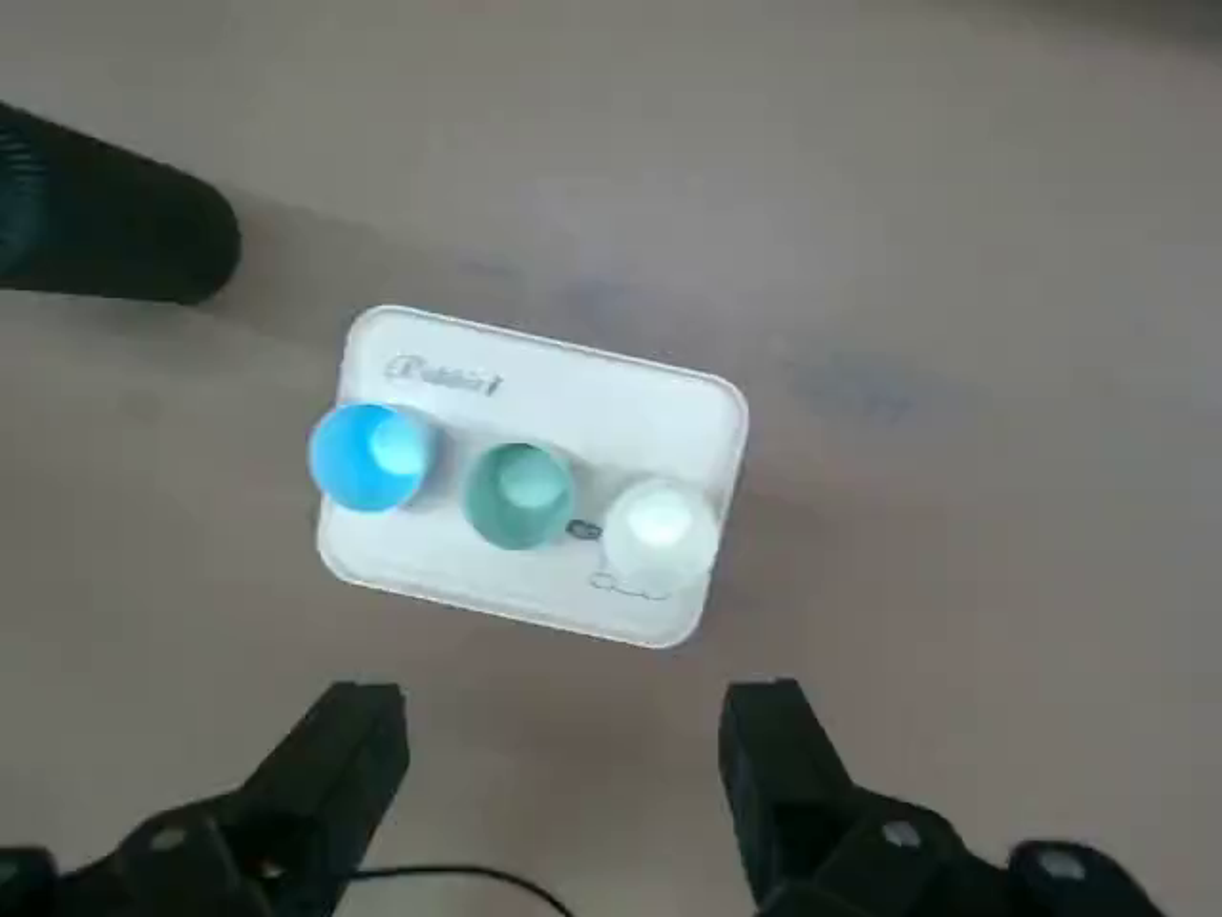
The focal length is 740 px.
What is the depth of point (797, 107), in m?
0.529
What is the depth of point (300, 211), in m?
0.548
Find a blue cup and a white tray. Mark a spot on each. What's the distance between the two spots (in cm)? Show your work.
Blue cup: pixel (373, 457), depth: about 56.2 cm
White tray: pixel (556, 392), depth: about 56.5 cm
Offset across the image: about 14.8 cm
Depth offset = 56.5 - 56.2 = 0.3 cm
Straight-line distance = sqrt(offset across the image^2 + depth offset^2) = sqrt(14.8^2 + 0.3^2) = 14.8 cm
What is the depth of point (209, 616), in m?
0.601
